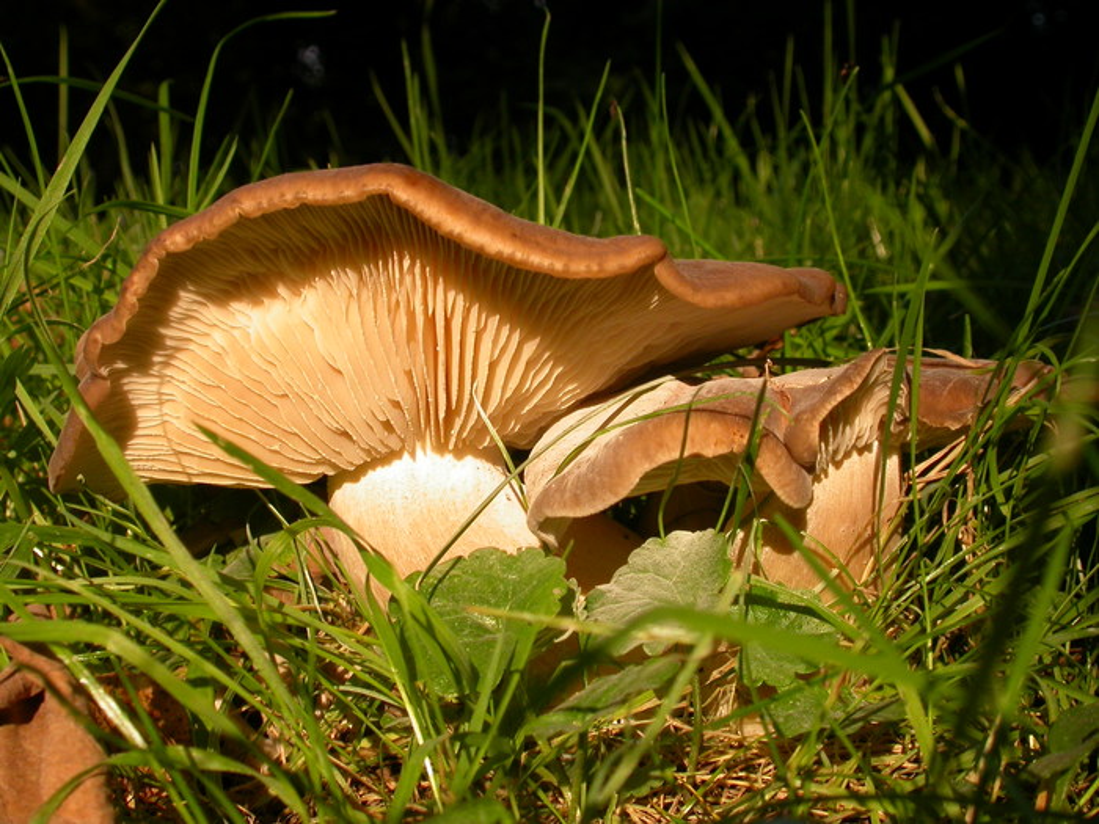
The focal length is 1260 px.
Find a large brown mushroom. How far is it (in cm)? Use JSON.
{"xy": [394, 347], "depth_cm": 21.7}
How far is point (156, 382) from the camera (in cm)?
22.6
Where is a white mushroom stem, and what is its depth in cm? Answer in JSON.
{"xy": [426, 509], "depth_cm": 23.4}
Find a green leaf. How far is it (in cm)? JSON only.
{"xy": [605, 697], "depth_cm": 17.7}
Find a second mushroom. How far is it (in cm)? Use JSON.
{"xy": [788, 468], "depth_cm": 19.8}
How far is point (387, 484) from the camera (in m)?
0.236
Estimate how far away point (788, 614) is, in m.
0.199
